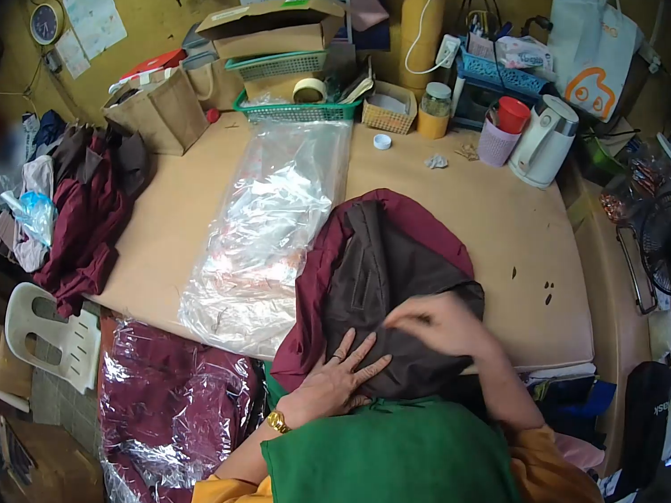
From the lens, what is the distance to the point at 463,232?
49.9 centimetres

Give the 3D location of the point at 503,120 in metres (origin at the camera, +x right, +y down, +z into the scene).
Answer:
(0.367, -0.290, 0.469)

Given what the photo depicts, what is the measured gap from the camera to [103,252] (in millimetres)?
484

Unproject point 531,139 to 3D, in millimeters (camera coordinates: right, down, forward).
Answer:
(418, -243, 440)

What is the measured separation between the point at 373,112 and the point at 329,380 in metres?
0.569

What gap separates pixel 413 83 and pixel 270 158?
1.445ft

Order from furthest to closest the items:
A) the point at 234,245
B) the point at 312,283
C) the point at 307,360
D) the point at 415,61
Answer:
1. the point at 415,61
2. the point at 234,245
3. the point at 312,283
4. the point at 307,360

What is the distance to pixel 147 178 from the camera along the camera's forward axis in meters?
0.608

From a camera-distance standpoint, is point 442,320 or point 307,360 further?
point 307,360

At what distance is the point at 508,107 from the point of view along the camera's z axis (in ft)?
1.497

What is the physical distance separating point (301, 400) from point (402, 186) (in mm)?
447

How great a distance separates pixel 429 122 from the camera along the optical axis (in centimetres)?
60.5

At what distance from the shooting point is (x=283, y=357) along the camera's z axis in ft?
1.264

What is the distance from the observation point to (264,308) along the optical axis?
457mm

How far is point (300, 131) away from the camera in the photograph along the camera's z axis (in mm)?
627

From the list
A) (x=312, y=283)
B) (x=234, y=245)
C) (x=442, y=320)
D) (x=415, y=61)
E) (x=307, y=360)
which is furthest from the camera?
(x=415, y=61)

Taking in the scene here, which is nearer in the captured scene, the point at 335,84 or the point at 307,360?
the point at 307,360

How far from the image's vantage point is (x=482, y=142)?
562 mm

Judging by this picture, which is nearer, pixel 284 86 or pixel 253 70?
pixel 253 70

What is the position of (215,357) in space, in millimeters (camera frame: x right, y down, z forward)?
(-251, 219, 504)

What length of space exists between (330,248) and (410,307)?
0.190 metres

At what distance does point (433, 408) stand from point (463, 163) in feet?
1.776

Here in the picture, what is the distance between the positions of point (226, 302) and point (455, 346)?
0.382 m
